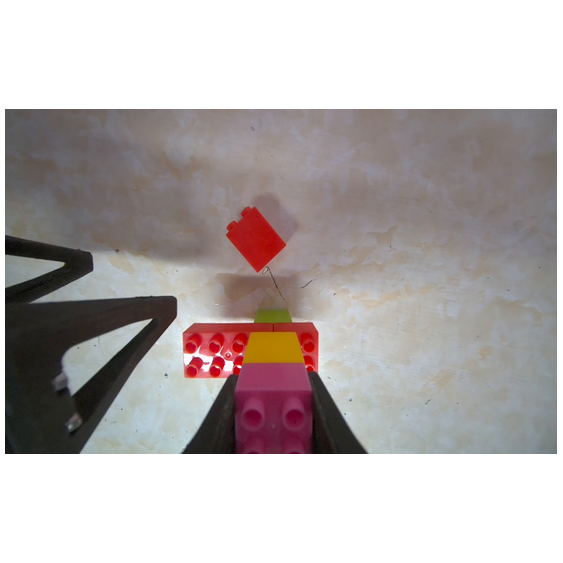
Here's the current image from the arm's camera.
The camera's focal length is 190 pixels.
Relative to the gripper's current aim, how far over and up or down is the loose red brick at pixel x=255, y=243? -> left 1.6 centimetres, up 3.9 centimetres
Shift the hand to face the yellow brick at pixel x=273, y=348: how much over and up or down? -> left 0.1 centimetres, up 0.5 centimetres
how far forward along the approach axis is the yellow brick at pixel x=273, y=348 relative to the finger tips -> roughly 1.8 centimetres
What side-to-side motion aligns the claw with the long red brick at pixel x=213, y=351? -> left 4.2 centimetres
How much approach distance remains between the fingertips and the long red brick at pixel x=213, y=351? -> roughly 3.5 centimetres
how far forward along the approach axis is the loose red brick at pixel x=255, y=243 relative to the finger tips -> roughly 8.7 centimetres
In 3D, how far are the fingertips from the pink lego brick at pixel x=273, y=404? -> roughly 1.8 centimetres
